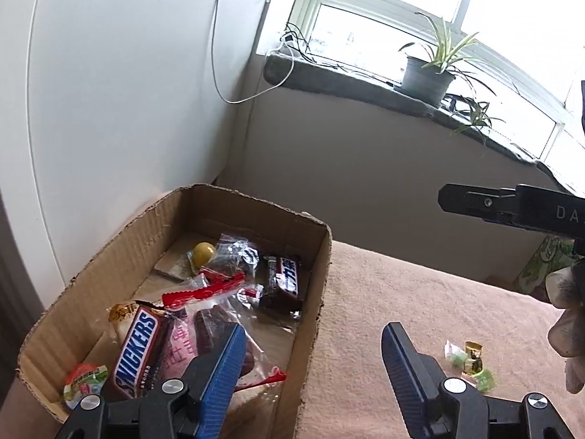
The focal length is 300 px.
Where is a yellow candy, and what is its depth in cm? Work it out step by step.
Pixel: (204, 251)
Endpoints: (192, 267), (209, 242)
Apparent span = sqrt((209 - 192)^2 + (267 - 242)^2) = 30 px
Physical span: about 2.9 cm
Distance = focal length * physical span / apparent span = 300 * 2.9 / 30 = 29.0 cm
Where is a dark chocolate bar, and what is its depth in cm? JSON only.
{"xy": [283, 281], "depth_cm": 26.9}
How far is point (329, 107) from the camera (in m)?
0.673
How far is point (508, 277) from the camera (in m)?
0.972
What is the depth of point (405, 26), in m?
1.075
